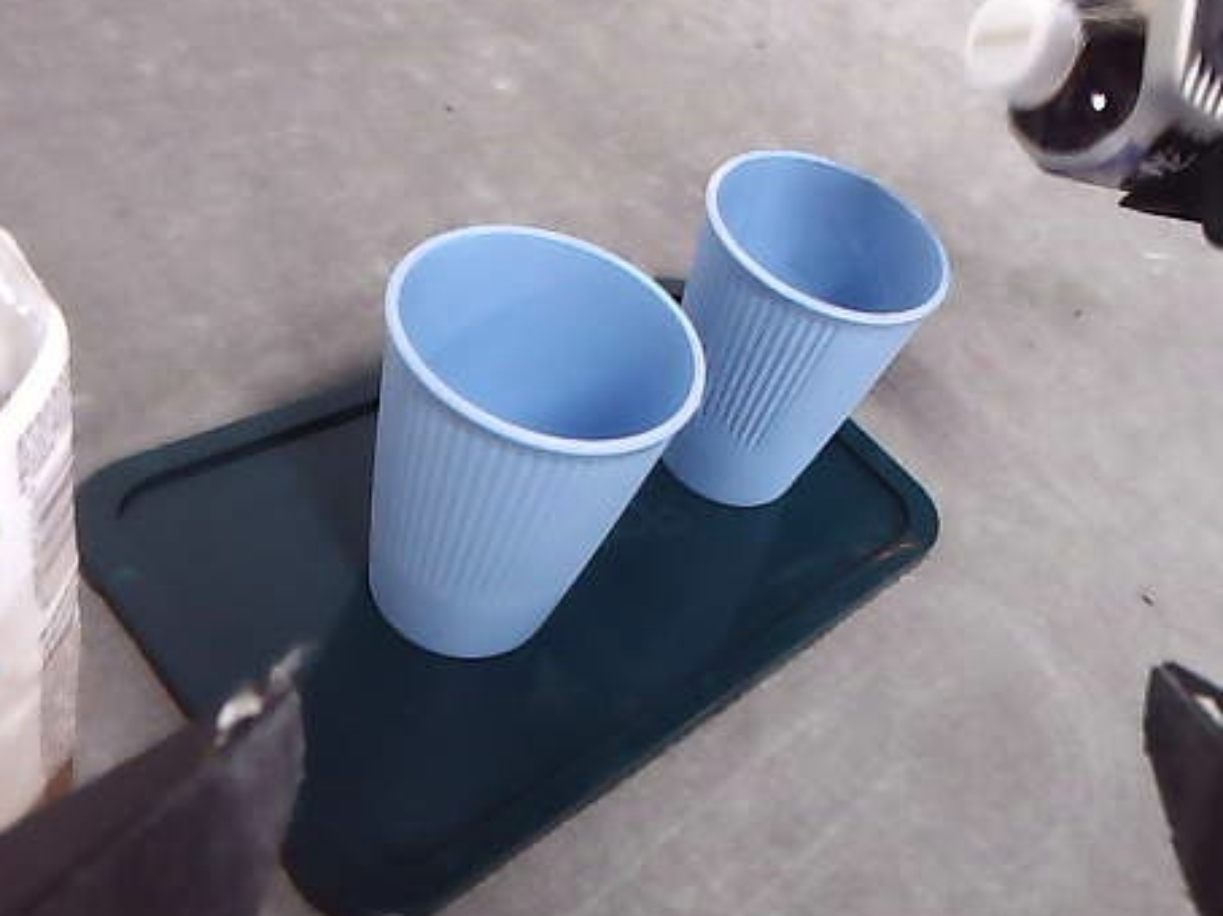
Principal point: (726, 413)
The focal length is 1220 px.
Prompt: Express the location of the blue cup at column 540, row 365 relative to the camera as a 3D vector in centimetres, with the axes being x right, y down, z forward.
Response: (-5.7, -1.5, 37.3)

